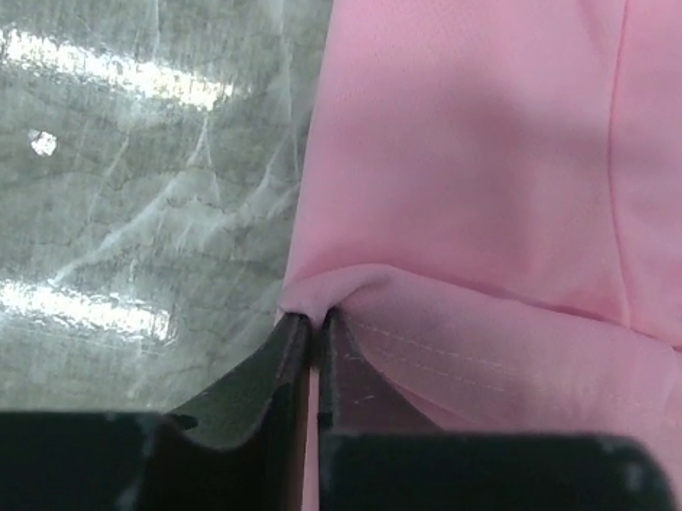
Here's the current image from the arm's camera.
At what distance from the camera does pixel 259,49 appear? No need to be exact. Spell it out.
fifteen centimetres
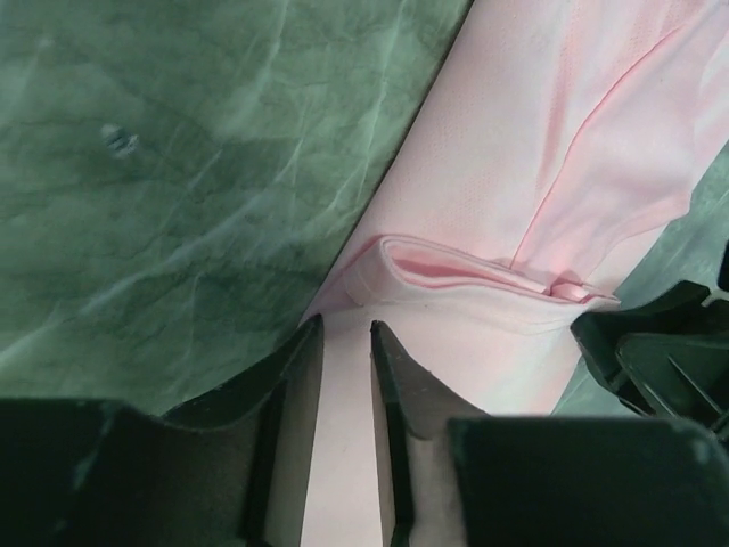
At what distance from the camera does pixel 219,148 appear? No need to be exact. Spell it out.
eleven centimetres
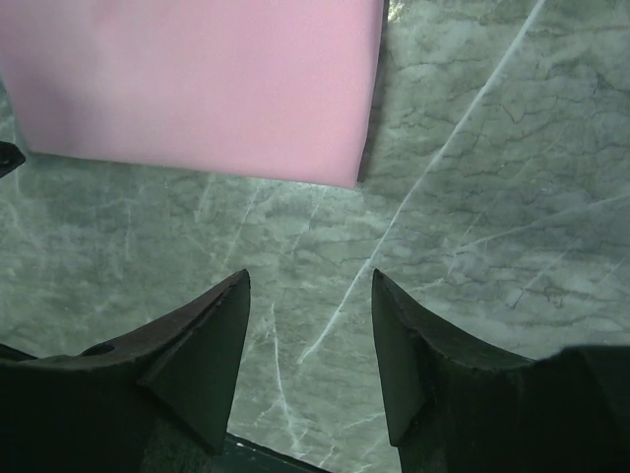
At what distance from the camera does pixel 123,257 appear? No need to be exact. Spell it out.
twenty-eight centimetres
